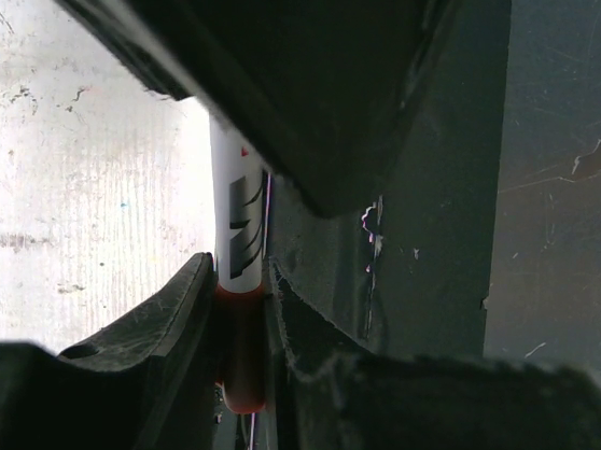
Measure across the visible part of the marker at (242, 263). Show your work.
Actual size ≈ 1.1 cm
Edges: (214, 265), (261, 263)
Apparent size = √((261 − 214)² + (265 − 263)²) = 47 px
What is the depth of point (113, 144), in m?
0.25
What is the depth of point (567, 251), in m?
0.28
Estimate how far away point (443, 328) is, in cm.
27.2
